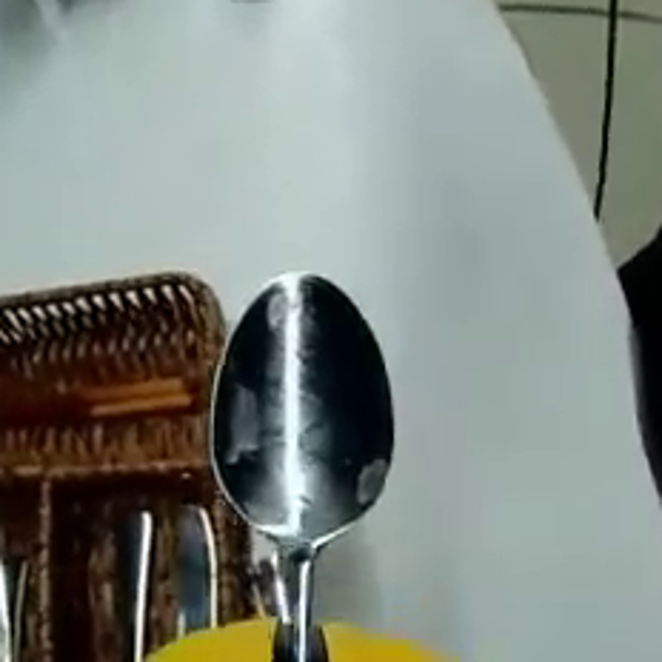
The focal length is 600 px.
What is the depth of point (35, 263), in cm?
37.1
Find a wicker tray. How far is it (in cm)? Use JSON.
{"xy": [7, 429], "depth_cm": 30.8}
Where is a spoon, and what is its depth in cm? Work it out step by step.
Location: (301, 429)
Endpoints: (223, 490), (380, 490)
Apparent span = 380 - 223 = 157 px
Real span ~ 3.3 cm
Distance = focal length * real span / apparent span = 600 * 3.3 / 157 = 12.6 cm
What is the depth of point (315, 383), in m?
0.12
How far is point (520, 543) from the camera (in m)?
0.27
